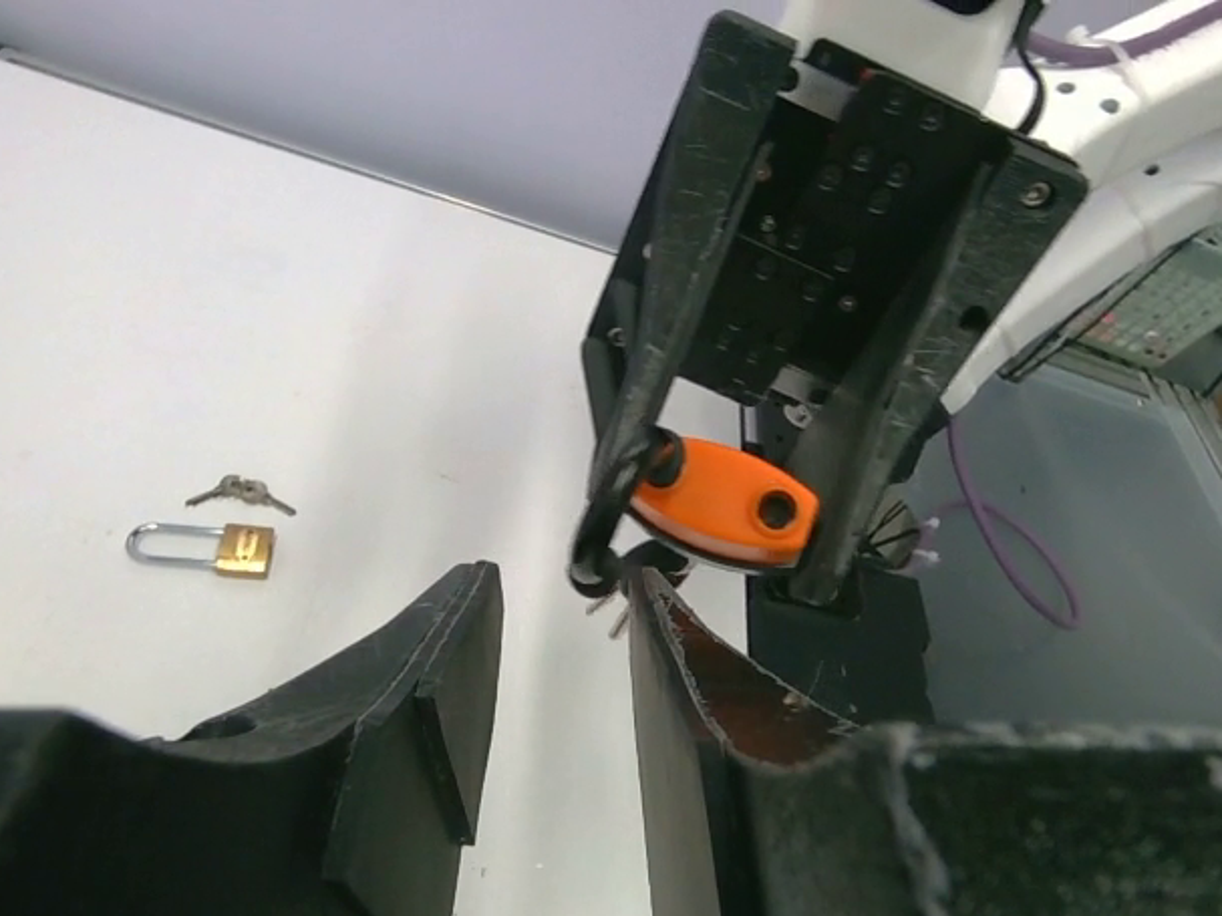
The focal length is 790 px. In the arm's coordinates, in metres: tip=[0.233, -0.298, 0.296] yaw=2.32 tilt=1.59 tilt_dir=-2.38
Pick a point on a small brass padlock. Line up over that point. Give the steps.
Small brass padlock: pixel (244, 552)
Spot straight below the gripper: (399, 907)
Error right in the image: about -0.114 m
Error up in the image: about 0.164 m
Image right, in the arm's axes = (cos(yaw), sin(yaw)) = (cos(2.32), sin(2.32)) = (-0.681, 0.732)
Image up, in the arm's axes = (-sin(yaw), cos(yaw)) = (-0.732, -0.681)
Move = error right * image right + error up * image up = -0.114 * (-0.681, 0.732) + 0.164 * (-0.732, -0.681) = (-0.042, -0.195) m
Target = tip + move = (0.233, -0.298) + (-0.042, -0.195) = (0.191, -0.493) m
Length of the move = sqrt((-0.042)^2 + (-0.195)^2) = 0.199 m
Lined up to begin with (within 0.02 m)? 0.199 >= 0.02, so no
